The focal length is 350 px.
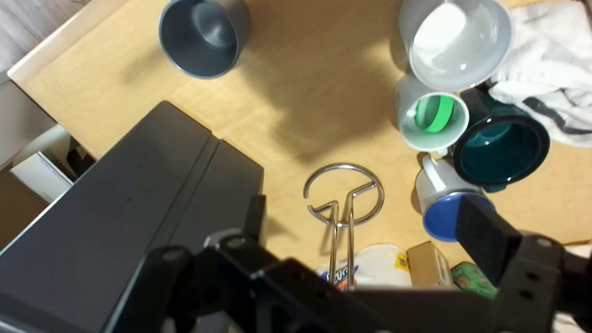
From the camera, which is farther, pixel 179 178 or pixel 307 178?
pixel 307 178

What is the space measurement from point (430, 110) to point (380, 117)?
84mm

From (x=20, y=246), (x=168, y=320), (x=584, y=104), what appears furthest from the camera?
(x=584, y=104)

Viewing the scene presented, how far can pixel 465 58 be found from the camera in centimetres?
38.7

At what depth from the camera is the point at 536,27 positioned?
0.383m

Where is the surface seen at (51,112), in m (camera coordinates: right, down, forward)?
(-0.390, -0.086, 0.562)

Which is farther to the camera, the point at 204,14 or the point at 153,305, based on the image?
the point at 204,14

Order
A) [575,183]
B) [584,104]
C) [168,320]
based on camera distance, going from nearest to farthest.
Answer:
[168,320]
[584,104]
[575,183]

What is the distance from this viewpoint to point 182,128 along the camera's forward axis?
20.21 inches

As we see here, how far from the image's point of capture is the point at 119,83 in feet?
1.712

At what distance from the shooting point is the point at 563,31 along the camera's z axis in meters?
0.378

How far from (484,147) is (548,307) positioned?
462 mm

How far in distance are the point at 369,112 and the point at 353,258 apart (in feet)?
0.899

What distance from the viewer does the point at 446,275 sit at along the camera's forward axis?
0.632 m

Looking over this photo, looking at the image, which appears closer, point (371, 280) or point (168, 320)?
point (168, 320)

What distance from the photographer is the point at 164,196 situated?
0.415 meters

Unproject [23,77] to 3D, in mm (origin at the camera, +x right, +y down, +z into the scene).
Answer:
(-409, -133, 530)

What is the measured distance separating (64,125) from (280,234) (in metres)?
0.412

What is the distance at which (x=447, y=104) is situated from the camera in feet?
1.408

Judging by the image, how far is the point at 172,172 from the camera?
17.52 inches

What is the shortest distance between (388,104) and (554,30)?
0.649 feet

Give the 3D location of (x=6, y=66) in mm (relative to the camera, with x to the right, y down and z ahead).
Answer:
(-1155, -400, 1412)

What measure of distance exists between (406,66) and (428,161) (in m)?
0.144
